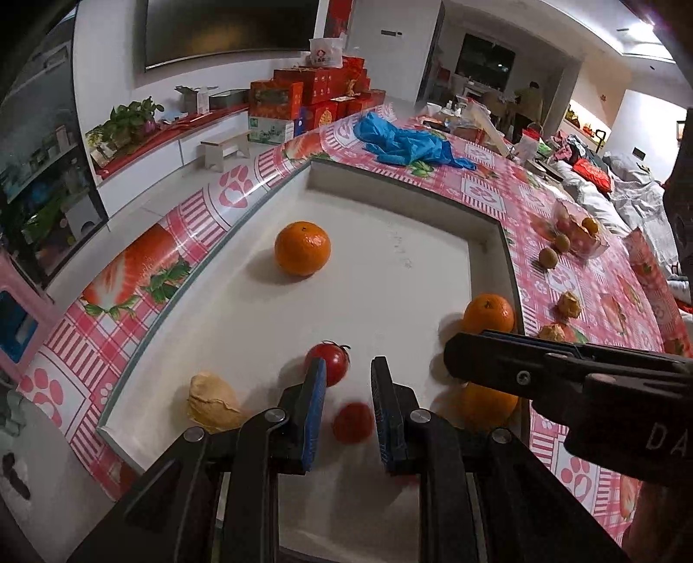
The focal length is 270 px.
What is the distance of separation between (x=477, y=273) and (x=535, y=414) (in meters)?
0.14

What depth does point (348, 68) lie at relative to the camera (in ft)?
5.80

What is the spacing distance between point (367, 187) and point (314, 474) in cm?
25.0

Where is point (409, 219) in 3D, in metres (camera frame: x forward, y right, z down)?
(0.261, 0.061, -0.079)

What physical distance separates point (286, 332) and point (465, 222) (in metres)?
0.21

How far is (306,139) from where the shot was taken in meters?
0.29

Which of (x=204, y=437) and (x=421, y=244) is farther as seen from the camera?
(x=421, y=244)

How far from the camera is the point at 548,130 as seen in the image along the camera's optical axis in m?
2.94

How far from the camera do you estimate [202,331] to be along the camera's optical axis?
0.15 meters

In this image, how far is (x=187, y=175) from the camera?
123.6 centimetres

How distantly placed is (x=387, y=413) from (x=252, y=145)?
200.1 cm

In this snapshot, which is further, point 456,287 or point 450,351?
point 456,287

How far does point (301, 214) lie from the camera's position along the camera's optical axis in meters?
0.24

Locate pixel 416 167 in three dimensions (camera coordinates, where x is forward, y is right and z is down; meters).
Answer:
(0.365, 0.102, -0.196)

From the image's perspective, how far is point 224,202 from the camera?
21.0cm

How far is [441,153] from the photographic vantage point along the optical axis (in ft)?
1.30

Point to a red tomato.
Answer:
(331,361)

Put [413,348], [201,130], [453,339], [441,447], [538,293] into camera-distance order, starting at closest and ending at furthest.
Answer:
[441,447]
[453,339]
[413,348]
[538,293]
[201,130]
